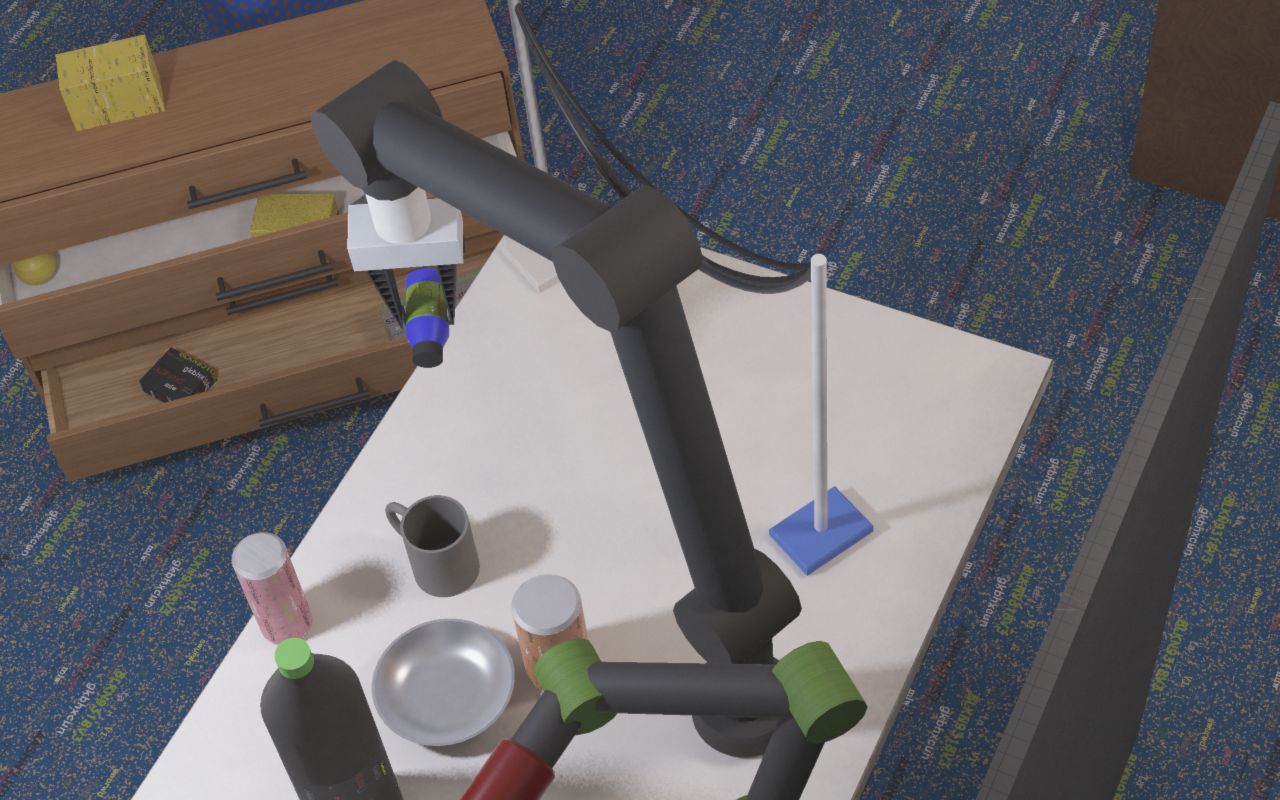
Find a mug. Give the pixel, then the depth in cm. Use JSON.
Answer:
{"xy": [437, 544], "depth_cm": 218.4}

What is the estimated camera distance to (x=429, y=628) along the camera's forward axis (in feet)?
6.899

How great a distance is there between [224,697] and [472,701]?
248mm

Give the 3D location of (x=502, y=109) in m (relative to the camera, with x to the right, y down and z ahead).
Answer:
(-0.186, -0.393, 2.883)

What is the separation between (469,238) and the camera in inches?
120.61

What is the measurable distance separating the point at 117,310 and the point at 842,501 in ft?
3.844

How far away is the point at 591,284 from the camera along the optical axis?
1594 mm

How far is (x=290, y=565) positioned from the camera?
2.053m

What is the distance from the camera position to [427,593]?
215.4 centimetres

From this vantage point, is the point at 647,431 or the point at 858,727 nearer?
the point at 647,431

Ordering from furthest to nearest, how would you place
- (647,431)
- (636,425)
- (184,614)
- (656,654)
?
(184,614) → (636,425) → (656,654) → (647,431)

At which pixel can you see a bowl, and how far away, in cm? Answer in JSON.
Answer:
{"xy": [443, 682], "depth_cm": 208.8}

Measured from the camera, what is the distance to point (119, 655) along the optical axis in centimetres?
300.5

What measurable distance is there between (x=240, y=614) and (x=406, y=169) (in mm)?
1411

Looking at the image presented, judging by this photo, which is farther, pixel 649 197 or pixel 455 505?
pixel 455 505

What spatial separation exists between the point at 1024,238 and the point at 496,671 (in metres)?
1.543

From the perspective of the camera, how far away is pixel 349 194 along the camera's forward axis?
9.911ft

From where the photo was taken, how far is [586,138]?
6.984 ft

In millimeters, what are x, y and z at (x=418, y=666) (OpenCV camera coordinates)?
(-218, 262, 2099)
